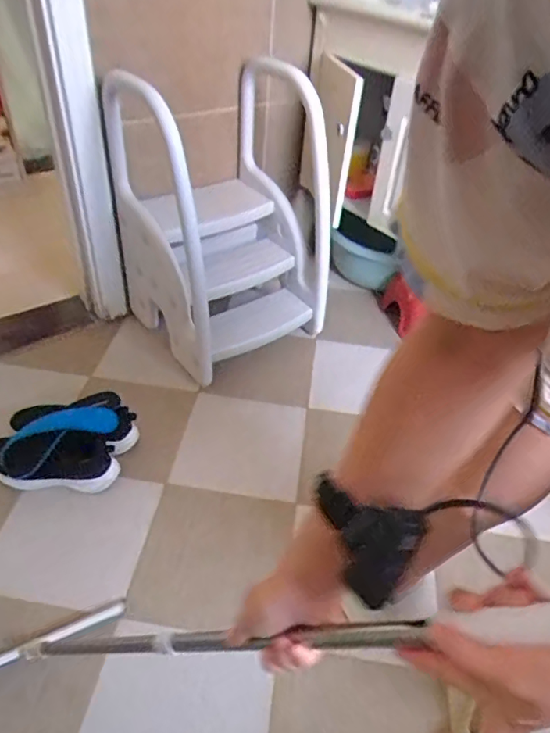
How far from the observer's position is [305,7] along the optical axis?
52.72 inches

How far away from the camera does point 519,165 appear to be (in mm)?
238

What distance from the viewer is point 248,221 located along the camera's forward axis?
4.868ft

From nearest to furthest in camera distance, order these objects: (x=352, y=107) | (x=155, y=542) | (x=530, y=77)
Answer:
(x=530, y=77)
(x=155, y=542)
(x=352, y=107)

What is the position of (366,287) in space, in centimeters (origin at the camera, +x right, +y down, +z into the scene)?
(28.7, -25.0, 162.9)

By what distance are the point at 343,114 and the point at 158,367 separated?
2.688ft

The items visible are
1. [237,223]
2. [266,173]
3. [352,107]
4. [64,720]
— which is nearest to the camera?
[64,720]

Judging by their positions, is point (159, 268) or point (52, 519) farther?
point (159, 268)

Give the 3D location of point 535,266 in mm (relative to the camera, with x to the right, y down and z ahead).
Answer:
(135, -52, 268)

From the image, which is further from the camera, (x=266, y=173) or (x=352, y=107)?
(x=266, y=173)

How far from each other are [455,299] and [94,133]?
1281mm

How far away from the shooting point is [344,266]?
1609 millimetres

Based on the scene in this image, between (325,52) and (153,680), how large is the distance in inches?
59.66

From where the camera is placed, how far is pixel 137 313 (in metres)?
1.490

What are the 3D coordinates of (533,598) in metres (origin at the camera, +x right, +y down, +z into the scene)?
(0.155, 0.139, 0.310)

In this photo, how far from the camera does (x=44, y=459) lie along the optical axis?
1127mm

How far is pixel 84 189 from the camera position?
56.04 inches

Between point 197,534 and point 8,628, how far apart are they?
367mm

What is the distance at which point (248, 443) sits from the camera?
1295 mm

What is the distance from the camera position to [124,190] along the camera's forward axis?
131.4 centimetres

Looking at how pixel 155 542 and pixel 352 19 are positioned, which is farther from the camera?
pixel 352 19

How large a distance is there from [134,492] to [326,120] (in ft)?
3.214

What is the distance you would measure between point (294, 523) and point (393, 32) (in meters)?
1.345
